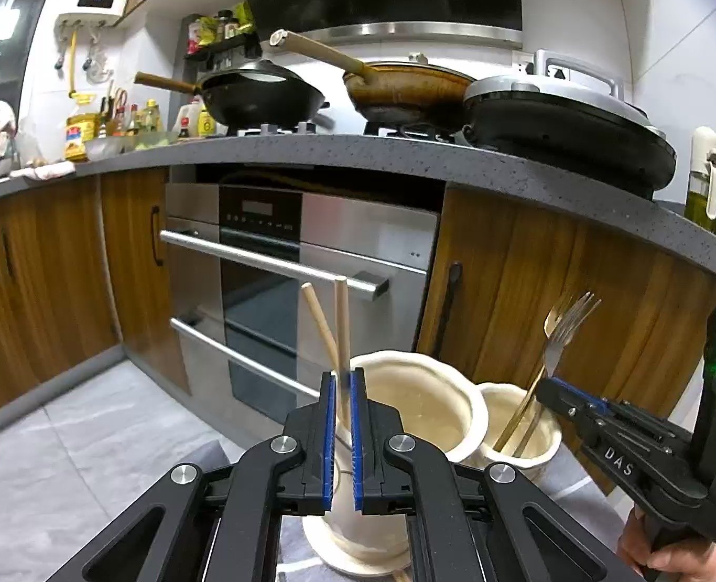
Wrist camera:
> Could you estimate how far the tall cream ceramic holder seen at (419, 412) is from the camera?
0.183 meters
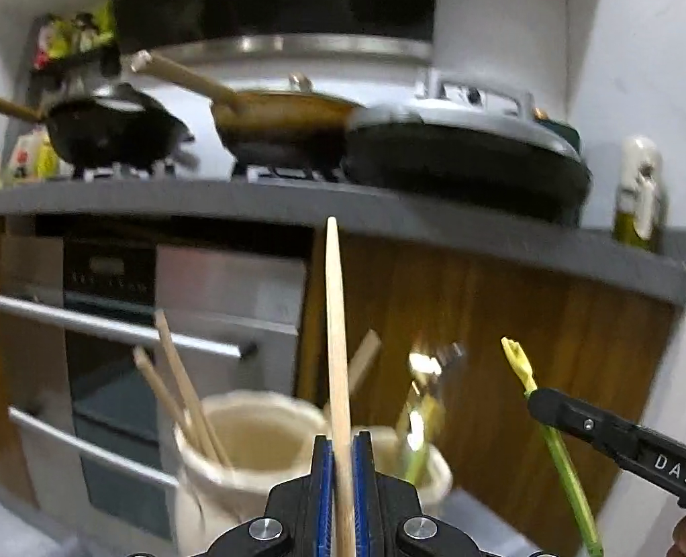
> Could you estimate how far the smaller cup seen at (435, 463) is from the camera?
0.244 meters
